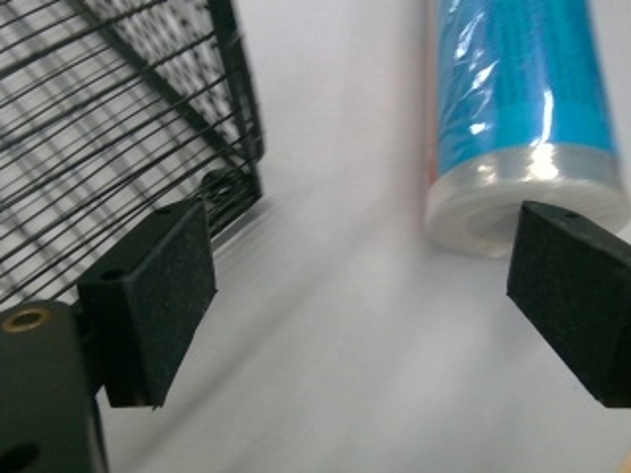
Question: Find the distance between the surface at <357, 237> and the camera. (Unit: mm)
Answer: 163 millimeters from the camera.

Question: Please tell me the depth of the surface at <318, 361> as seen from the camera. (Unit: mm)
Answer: Maybe 145 millimeters.

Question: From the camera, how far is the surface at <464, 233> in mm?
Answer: It's roughly 141 millimeters from the lens.

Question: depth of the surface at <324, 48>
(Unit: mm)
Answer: The depth is 198 millimeters.

